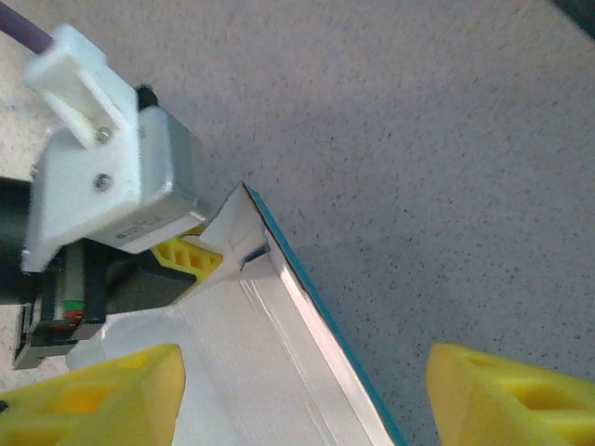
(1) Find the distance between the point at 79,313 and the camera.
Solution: 139 millimeters
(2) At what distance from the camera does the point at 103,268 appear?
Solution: 152 millimeters
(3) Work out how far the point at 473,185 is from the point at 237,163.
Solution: 226 millimeters
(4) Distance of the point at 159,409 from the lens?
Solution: 79 millimeters
